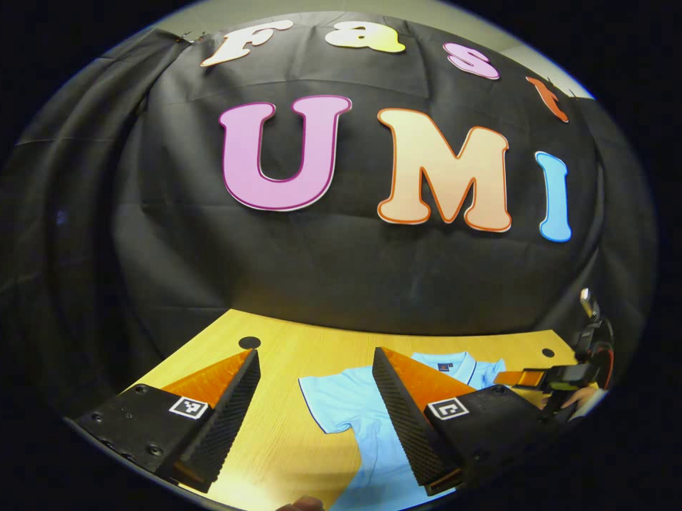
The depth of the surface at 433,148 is 0.404 m.
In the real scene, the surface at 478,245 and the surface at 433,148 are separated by 0.259 m, point to point.
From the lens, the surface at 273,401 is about 0.282 m away.
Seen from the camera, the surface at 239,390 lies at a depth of 0.089 m.
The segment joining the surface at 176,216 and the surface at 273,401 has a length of 0.530 m.
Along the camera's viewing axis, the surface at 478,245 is 0.449 m out.
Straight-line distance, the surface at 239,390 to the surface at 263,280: 0.440 m.
